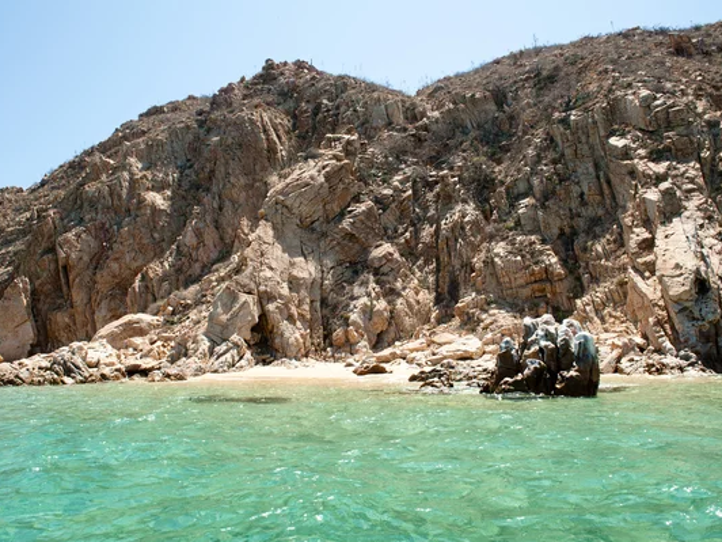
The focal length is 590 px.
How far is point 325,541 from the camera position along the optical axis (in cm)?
488

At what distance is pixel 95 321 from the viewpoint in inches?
1421

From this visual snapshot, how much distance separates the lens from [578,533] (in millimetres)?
4866

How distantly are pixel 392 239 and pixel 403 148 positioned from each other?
7.27 metres

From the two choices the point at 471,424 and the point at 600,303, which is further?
the point at 600,303

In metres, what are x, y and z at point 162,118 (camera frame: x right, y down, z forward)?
(-16.28, -12.45, 48.60)

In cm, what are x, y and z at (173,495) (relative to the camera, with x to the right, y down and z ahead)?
(-200, 239, 632)

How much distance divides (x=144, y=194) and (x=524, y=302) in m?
25.5

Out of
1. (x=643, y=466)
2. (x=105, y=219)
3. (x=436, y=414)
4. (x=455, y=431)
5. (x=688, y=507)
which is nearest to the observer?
(x=688, y=507)

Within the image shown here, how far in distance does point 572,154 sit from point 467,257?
7.43 m

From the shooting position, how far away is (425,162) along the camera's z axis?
3652 centimetres

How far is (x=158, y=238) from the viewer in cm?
3790

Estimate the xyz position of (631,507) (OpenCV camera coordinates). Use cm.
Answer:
(251, 219, 546)

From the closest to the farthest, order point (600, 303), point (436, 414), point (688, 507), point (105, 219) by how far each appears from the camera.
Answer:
1. point (688, 507)
2. point (436, 414)
3. point (600, 303)
4. point (105, 219)

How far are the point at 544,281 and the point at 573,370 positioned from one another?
46.2ft

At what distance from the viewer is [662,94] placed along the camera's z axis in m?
28.1

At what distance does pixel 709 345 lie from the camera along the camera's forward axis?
19.4m

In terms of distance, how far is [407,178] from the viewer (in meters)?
35.2

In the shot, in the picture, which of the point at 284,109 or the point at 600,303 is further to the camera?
the point at 284,109

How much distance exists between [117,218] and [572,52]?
32484mm

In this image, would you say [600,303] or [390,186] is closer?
[600,303]

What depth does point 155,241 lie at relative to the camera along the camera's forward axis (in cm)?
3781

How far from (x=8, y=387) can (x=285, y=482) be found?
19.2 m
